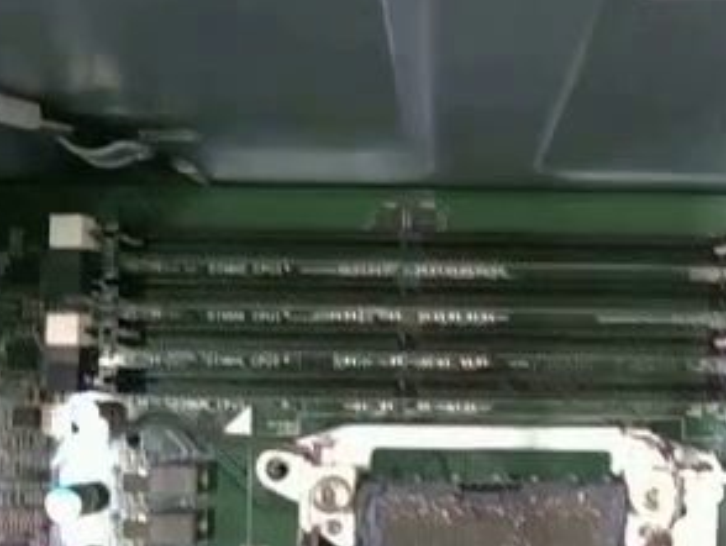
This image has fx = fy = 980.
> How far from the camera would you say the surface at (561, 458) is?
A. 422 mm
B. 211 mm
B.
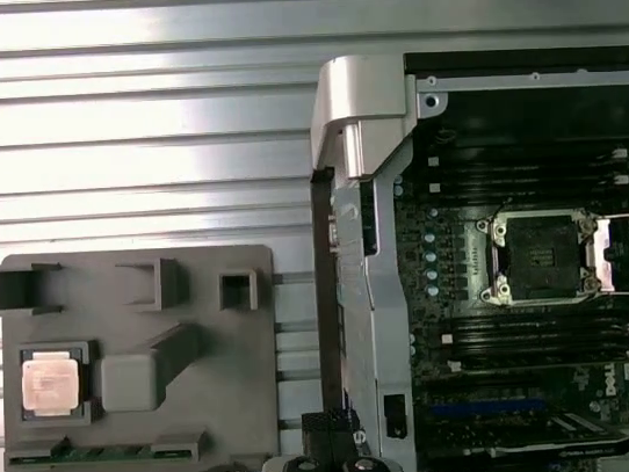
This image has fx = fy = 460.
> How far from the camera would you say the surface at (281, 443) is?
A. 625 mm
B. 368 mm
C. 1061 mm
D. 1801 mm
B.
